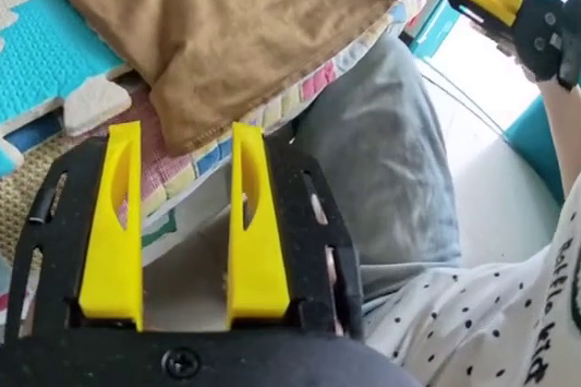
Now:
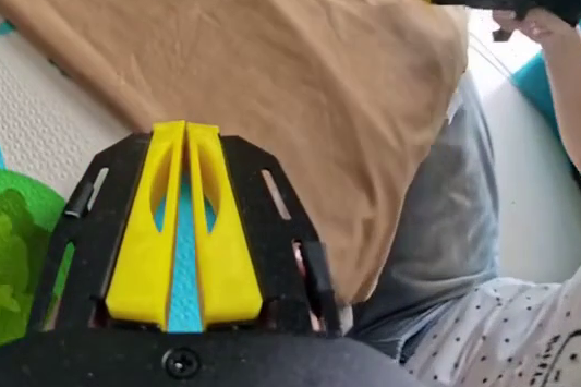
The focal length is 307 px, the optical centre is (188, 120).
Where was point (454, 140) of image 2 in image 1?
[391, 106]
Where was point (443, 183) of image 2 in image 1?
[378, 151]
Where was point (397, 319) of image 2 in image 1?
hidden
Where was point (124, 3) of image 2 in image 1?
out of view
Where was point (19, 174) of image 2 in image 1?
out of view
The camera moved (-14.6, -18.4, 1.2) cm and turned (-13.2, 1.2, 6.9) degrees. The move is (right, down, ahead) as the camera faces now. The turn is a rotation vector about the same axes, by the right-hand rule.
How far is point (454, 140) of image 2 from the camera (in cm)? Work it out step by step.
In image 1: (391, 106)
Lens distortion: too large to triangulate
Depth ≈ 39.3 cm
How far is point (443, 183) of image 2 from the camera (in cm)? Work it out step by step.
In image 1: (378, 151)
Lens distortion: too large to triangulate
Depth ≈ 39.5 cm
